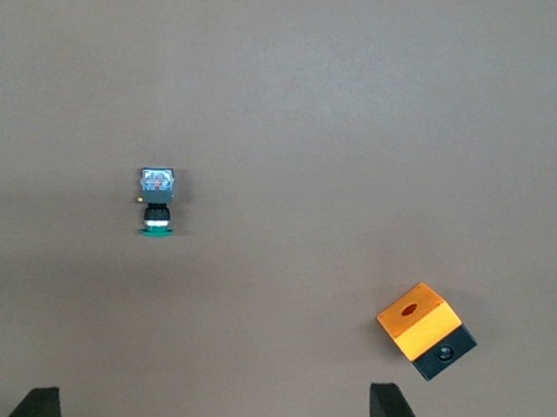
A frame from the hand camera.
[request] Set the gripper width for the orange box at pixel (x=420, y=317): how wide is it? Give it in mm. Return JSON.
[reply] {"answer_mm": 70}
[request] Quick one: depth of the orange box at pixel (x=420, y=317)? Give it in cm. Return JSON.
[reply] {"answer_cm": 58.1}
